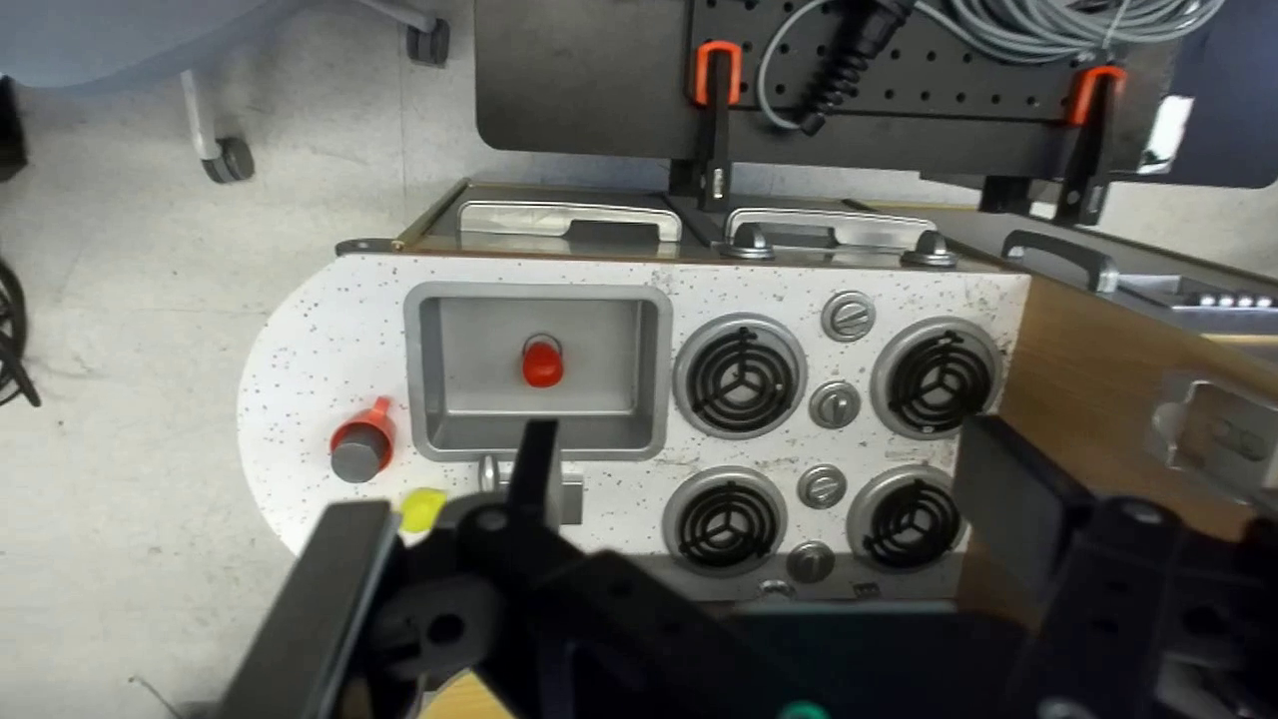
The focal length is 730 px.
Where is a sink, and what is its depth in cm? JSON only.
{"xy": [539, 290], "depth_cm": 68.0}
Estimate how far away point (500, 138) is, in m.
0.502
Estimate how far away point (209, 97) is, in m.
1.037
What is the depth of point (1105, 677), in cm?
7.4
